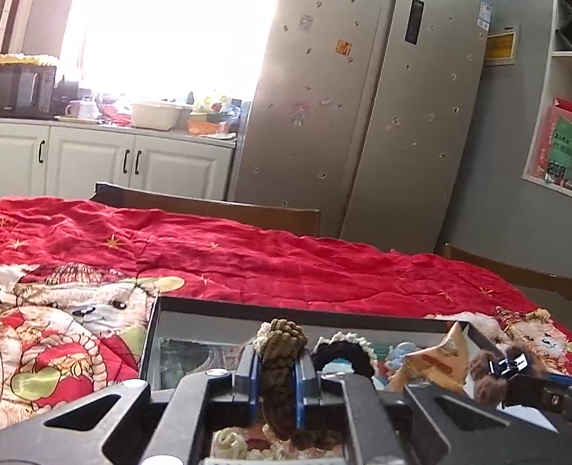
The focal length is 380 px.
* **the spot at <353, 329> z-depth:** 13.3 inches
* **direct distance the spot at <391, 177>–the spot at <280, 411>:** 57.7 inches
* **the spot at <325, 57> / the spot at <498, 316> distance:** 44.7 inches
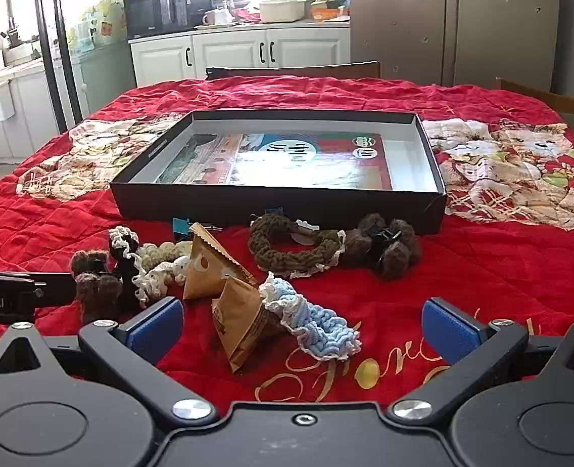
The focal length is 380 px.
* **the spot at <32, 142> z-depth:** 94.5 inches
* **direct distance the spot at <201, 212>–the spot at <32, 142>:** 113.9 inches
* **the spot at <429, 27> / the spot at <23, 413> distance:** 64.0 inches
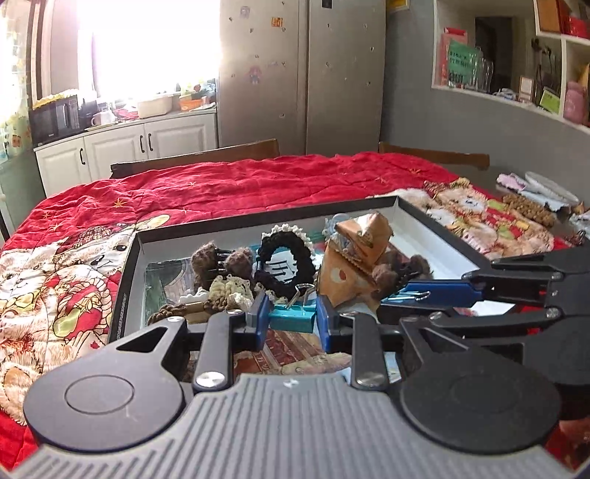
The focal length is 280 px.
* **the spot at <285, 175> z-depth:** 19.8 inches
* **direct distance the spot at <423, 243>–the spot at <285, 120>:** 47.2 inches
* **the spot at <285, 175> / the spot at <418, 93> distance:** 45.3 inches
